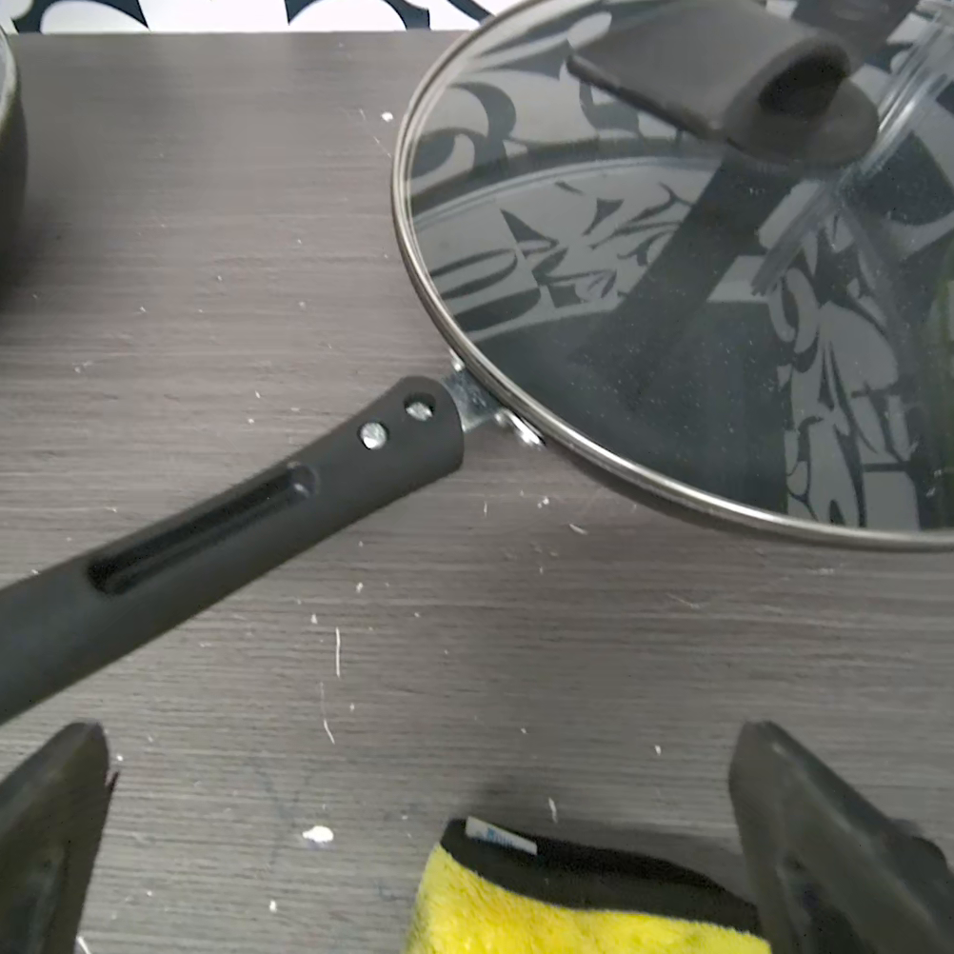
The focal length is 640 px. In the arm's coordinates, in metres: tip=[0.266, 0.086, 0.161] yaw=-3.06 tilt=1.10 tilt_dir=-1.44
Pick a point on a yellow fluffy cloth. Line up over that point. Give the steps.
Yellow fluffy cloth: pixel (560, 896)
Spot straight below the gripper: (476, 826)
Error right in the picture ≈ 0.024 m
Error up in the picture ≈ -0.016 m
Picture right, in the arm's axes = (cos(yaw), sin(yaw)) = (cos(-3.06), sin(-3.06)) = (-0.997, -0.082)
Picture up, in the arm's axes = (-sin(yaw), cos(yaw)) = (0.082, -0.997)
Move = error right × picture right + error up × picture up = 0.024 × (-0.997, -0.082) + (-0.016) × (0.082, -0.997) = (-0.025, 0.014) m
Goal = tip + move = (0.266, 0.086) + (-0.025, 0.014) = (0.241, 0.100) m
Length of the move = √((-0.025)² + 0.014²) = 0.029 m
Already lined up (within 0.02 m)? 0.029 ≥ 0.02, so no
